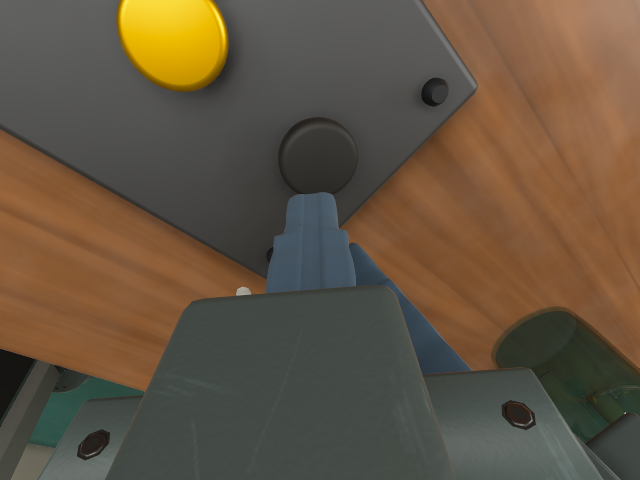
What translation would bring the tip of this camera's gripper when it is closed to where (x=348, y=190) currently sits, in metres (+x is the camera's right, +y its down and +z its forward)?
(0.023, -0.019, 0.074)

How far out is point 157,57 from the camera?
155mm

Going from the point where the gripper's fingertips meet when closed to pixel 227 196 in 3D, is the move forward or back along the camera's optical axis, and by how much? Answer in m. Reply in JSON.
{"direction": "forward", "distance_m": 0.058}

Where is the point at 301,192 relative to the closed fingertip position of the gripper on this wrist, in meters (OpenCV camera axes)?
(-0.007, -0.013, 0.036)

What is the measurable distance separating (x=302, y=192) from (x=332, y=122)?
4.2 cm

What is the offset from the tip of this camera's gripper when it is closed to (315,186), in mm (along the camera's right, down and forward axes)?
(1, -16, 36)

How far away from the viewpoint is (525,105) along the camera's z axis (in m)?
0.252

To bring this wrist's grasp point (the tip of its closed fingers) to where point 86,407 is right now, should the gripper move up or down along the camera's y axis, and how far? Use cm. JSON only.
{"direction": "down", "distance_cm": 4.4}

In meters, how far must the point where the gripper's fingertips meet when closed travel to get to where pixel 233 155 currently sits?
0.075

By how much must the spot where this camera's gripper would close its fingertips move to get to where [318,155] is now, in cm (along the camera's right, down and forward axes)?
(0.3, -3.2, 2.6)

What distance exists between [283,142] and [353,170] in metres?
0.043

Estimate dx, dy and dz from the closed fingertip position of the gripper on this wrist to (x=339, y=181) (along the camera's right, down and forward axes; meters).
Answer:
(0.015, -0.020, 0.037)

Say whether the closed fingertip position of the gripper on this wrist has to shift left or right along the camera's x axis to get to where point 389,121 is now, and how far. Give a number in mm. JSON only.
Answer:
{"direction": "right", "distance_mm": 47}

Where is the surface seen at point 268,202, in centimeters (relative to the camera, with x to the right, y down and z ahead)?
(-3.4, -2.5, 23.4)

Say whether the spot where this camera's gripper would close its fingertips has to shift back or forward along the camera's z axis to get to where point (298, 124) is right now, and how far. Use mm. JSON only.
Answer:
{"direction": "forward", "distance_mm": 22}

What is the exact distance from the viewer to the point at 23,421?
789 millimetres

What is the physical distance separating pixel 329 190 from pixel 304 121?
0.136ft

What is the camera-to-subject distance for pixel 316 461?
30mm

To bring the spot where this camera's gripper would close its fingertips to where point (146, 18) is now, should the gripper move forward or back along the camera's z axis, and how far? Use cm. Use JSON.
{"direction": "back", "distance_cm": 2.1}

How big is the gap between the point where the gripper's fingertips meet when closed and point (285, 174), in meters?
0.039
